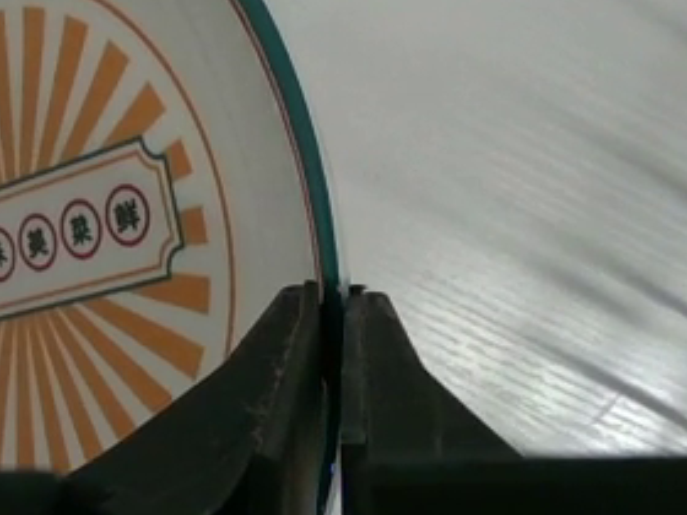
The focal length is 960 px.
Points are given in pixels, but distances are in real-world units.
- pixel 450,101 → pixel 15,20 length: 13.7 centimeters.
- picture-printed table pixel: Not in frame.
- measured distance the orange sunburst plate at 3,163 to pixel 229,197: 4.8 centimeters.
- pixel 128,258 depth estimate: 17.5 centimeters.
